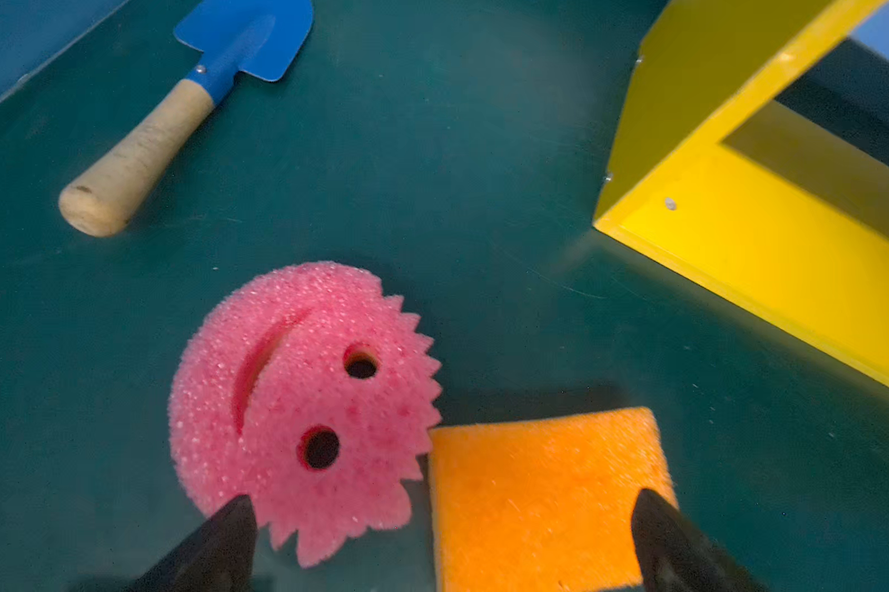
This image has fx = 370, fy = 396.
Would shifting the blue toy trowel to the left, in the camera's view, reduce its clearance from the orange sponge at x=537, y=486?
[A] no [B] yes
A
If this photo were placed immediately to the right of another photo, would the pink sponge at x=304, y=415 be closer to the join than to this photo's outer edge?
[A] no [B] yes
B
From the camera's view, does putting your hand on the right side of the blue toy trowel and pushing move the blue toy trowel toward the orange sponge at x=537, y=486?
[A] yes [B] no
B
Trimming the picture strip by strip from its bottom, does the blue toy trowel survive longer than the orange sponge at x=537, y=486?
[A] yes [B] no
A
